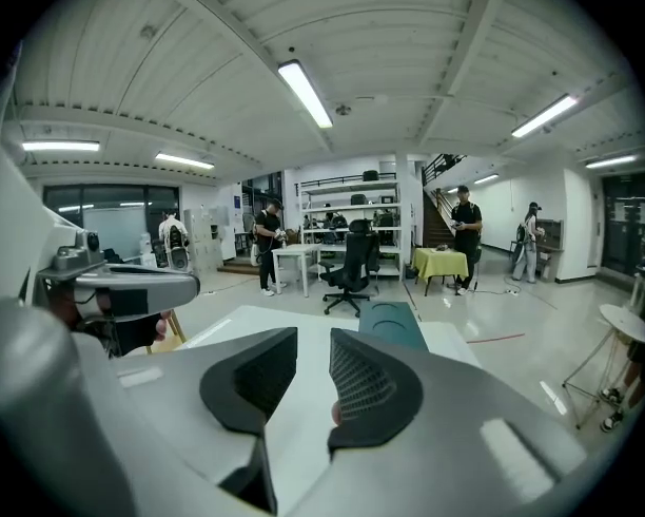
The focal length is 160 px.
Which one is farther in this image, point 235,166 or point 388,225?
point 235,166

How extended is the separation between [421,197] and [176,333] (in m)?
6.106

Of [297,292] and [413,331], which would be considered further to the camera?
[297,292]

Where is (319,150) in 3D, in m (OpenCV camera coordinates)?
(-0.045, -2.538, 3.301)

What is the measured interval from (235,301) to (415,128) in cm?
451.4

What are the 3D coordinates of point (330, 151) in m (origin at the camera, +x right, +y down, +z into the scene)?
(0.188, -2.326, 3.066)

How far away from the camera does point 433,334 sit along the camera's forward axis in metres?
0.395

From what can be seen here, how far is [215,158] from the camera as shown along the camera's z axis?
9.586 feet

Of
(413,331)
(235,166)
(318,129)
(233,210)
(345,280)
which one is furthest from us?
(233,210)

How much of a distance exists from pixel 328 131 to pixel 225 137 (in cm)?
194.9

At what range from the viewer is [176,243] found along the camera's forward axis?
2414 millimetres

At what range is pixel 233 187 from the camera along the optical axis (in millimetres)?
5024

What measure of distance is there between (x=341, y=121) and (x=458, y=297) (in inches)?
135.90

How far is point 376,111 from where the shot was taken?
190.1cm

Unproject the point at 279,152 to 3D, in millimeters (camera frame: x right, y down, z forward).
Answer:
(-992, -2498, 3248)

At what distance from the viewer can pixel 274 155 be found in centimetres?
339.1

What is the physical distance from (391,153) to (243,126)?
3.028 meters

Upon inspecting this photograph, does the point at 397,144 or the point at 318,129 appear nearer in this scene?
the point at 318,129

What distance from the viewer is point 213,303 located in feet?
7.496

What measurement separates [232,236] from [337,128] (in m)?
4.304

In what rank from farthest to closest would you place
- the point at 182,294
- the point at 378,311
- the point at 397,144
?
the point at 397,144 → the point at 378,311 → the point at 182,294

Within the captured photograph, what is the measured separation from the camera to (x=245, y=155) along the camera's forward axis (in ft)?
10.230

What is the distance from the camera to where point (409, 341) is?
30.2 cm
